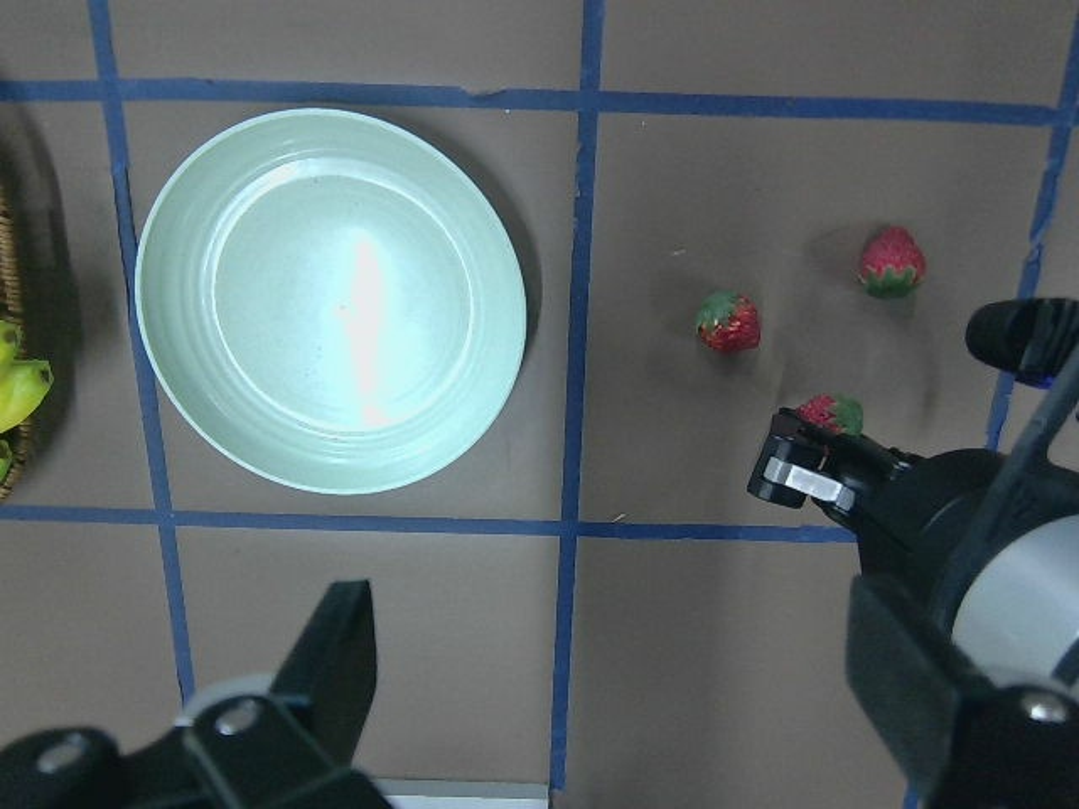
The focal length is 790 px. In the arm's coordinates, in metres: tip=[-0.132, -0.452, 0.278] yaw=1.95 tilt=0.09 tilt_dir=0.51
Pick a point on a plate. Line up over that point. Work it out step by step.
Plate: pixel (331, 294)
Going straight down, the gripper lands at: (578, 320)
Error right in the image ≈ -0.132 m
Error up in the image ≈ 0.018 m
Image right, in the arm's axes = (cos(yaw), sin(yaw)) = (cos(1.95), sin(1.95)) = (-0.370, 0.929)
Image up, in the arm's axes = (-sin(yaw), cos(yaw)) = (-0.929, -0.370)
Move = error right * image right + error up * image up = -0.132 * (-0.370, 0.929) + 0.018 * (-0.929, -0.370) = (0.032, -0.129) m
Goal = tip + move = (-0.132, -0.452) + (0.032, -0.129) = (-0.100, -0.581) m
Distance to move = sqrt(0.032^2 + (-0.129)^2) = 0.133 m
Lined up before the move (within 0.02 m)? 0.133 >= 0.02, so no
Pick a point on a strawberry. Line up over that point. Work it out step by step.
Strawberry: pixel (894, 262)
Going straight down, the gripper lands at: (578, 320)
Error right in the image ≈ 0.157 m
Error up in the image ≈ 0.031 m
Image right, in the arm's axes = (cos(yaw), sin(yaw)) = (cos(1.95), sin(1.95)) = (-0.370, 0.929)
Image up, in the arm's axes = (-sin(yaw), cos(yaw)) = (-0.929, -0.370)
Move = error right * image right + error up * image up = 0.157 * (-0.370, 0.929) + 0.031 * (-0.929, -0.370) = (-0.087, 0.134) m
Goal = tip + move = (-0.132, -0.452) + (-0.087, 0.134) = (-0.219, -0.318) m
Distance to move = sqrt((-0.087)^2 + 0.134^2) = 0.160 m
Lined up before the move (within 0.02 m)? 0.160 >= 0.02, so no
